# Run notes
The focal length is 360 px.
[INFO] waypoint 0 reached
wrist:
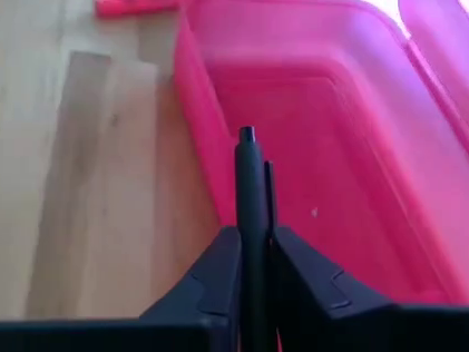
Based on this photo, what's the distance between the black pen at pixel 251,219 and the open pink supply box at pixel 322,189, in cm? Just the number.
10.0
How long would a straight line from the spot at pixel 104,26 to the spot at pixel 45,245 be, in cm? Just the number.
12.3
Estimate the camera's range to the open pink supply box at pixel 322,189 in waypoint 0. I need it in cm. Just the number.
19.1
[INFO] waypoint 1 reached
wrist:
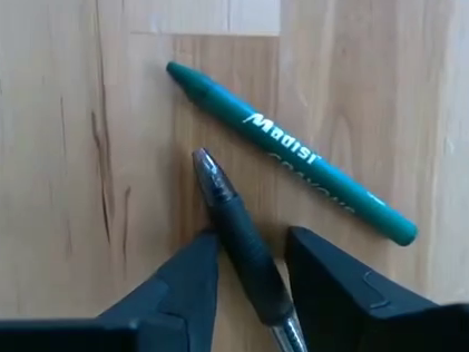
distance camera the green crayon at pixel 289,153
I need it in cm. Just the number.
9.2
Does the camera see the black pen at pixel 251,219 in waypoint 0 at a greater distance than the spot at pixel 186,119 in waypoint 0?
no
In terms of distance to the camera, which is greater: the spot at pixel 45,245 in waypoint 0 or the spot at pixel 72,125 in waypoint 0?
spot at pixel 72,125 in waypoint 0
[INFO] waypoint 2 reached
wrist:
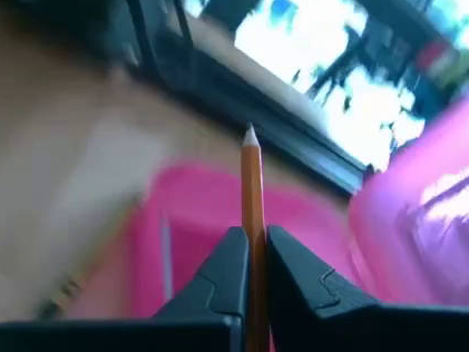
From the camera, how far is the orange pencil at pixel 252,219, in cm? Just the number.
10.4
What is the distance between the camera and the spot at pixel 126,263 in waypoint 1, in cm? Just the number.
9.1
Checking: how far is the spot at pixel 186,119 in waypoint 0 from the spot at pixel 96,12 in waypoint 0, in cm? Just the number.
8.1
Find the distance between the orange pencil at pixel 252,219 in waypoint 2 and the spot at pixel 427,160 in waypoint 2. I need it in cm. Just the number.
14.6
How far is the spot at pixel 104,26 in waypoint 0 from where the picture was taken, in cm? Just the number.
19.2
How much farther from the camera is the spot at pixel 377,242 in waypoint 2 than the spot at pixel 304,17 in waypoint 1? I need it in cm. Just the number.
13.1
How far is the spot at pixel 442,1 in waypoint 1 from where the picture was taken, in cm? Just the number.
9.4
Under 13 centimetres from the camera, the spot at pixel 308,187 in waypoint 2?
no
